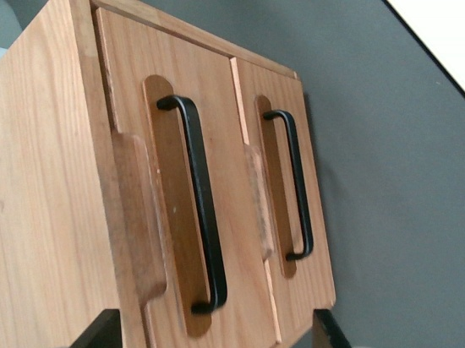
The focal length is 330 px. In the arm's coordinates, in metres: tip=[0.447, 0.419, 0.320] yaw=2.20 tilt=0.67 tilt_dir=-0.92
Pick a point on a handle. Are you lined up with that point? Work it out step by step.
Handle: pixel (172, 101)
Spot straight below the gripper: (389, 212)
Offset right in the image ≈ -0.086 m
Offset up in the image ≈ 0.116 m
Image right, in the arm's axes = (cos(yaw), sin(yaw)) = (cos(2.20), sin(2.20)) = (-0.589, 0.808)
Image up, in the arm's axes = (-sin(yaw), cos(yaw)) = (-0.808, -0.589)
Move = offset right × image right + offset up × image up = -0.086 × (-0.589, 0.808) + 0.116 × (-0.808, -0.589) = (-0.043, -0.138) m
New position = tip + move = (0.447, 0.419) + (-0.043, -0.138) = (0.404, 0.281) m
Distance to move = √((-0.043)² + (-0.138)²) = 0.145 m
Lined up (within 0.02 m)? 0.145 ≥ 0.02, so no
